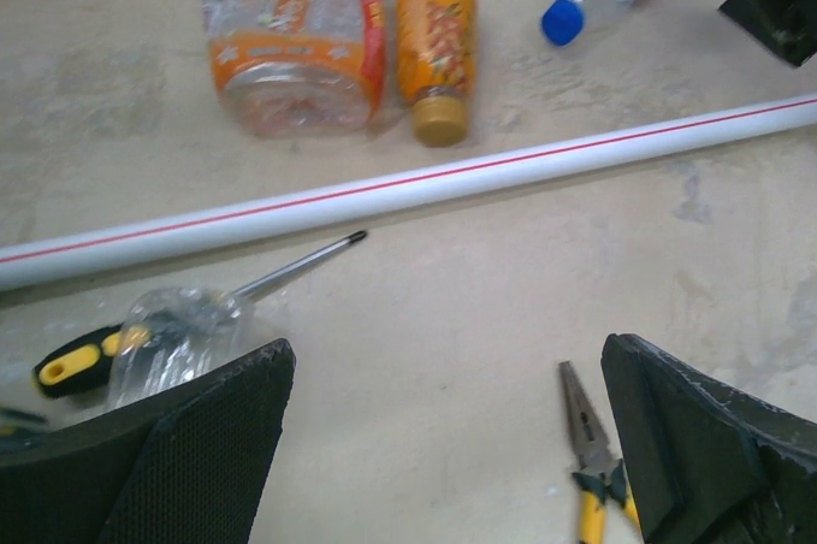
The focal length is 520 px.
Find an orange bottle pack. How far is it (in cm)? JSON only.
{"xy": [294, 17], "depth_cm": 34.7}
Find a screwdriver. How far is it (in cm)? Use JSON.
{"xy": [73, 370], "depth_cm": 28.1}
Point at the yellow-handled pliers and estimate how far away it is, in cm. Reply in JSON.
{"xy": [598, 477], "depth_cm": 31.2}
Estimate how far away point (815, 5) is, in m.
0.295
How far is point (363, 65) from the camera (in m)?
0.337
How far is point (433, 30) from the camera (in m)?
0.352
